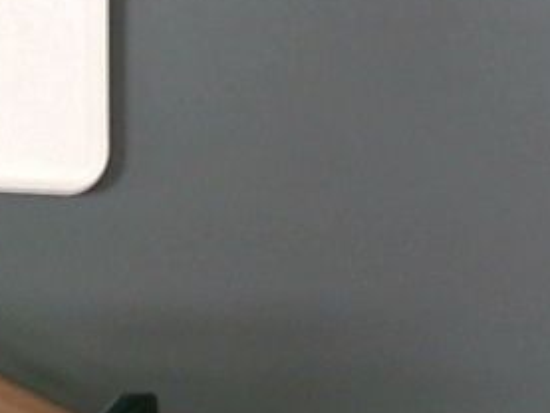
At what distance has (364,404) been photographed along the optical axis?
0.611 meters

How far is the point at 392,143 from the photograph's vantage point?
574 millimetres

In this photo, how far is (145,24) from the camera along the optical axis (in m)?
0.606

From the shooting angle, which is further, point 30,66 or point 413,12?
point 30,66

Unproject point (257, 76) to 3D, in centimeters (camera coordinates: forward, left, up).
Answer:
(59.1, 1.2, 10.0)

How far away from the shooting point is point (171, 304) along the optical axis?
63.6 cm

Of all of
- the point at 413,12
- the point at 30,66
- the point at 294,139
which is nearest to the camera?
the point at 413,12

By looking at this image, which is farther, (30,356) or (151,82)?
(30,356)

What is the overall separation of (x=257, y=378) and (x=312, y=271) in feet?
0.322

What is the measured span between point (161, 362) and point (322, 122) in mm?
232

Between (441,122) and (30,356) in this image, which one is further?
(30,356)

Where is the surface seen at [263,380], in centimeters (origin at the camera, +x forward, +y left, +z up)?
(62.8, 0.7, -13.6)

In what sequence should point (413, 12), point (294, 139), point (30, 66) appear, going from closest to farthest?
point (413, 12) < point (294, 139) < point (30, 66)

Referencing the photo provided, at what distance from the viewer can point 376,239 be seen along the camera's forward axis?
1.929 feet

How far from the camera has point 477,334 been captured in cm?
58.0

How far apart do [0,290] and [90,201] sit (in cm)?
10.6

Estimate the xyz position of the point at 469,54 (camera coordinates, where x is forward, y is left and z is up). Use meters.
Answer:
(0.549, -0.144, 0.113)

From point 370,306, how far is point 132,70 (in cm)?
25.9

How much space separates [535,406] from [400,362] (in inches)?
4.33

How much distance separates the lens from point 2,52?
2.091ft

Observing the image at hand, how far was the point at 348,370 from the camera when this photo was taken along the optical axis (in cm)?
61.0

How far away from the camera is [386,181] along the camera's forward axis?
579mm
